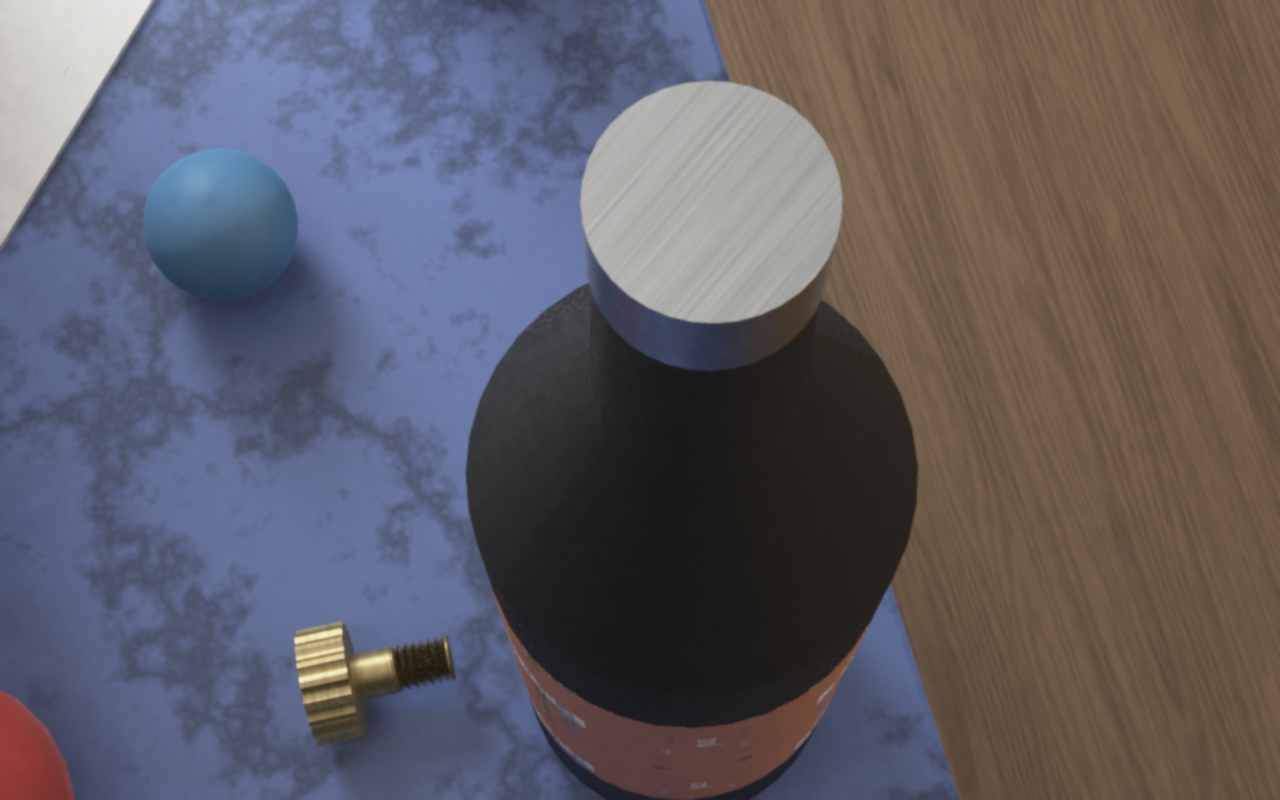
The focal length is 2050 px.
<question>Give me the depth of the ball. Measure in inches.</question>
<answer>20.4 in</answer>
<question>What width must the gripper clear to close on the ball? Measure in inches.</question>
<answer>1.5 in</answer>
<question>How far into the scene is the bolt, counting from the camera? Measure in inches.</question>
<answer>19.7 in</answer>
<question>Straight-line distance, the bolt seen at (358, 677) to the ball seen at (220, 224)? Measure in inches.</question>
<answer>4.7 in</answer>
